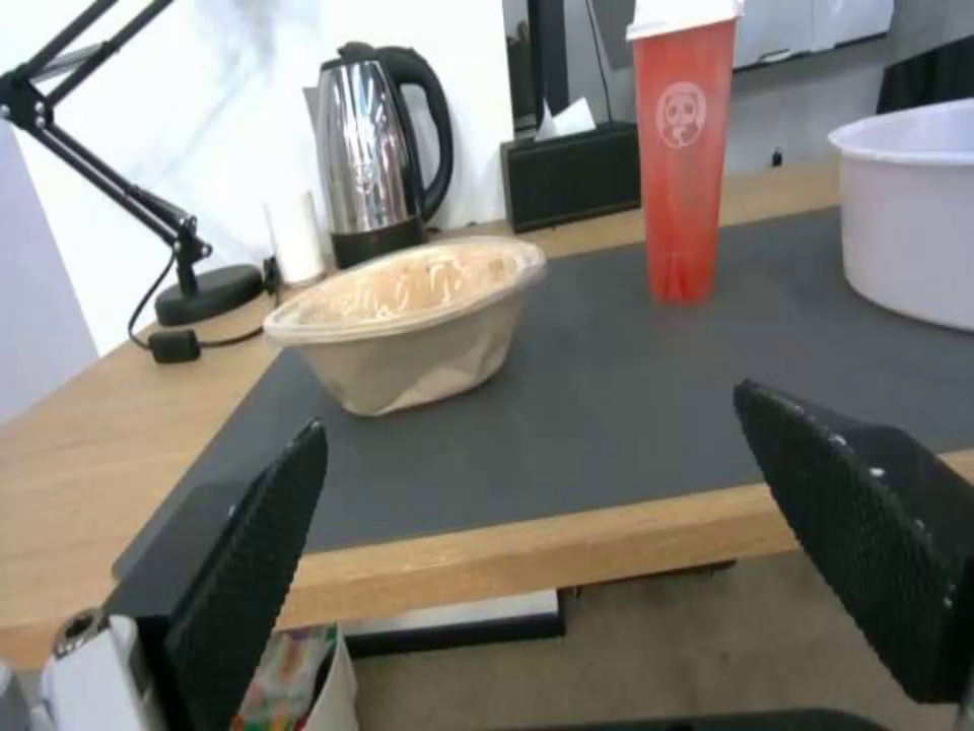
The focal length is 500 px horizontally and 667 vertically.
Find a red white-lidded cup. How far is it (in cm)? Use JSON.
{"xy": [682, 152], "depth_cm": 39.7}
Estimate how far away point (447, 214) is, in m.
0.87
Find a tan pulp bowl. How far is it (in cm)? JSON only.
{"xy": [411, 315], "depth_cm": 30.8}
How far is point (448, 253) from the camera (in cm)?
43.4
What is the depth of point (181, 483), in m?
0.35
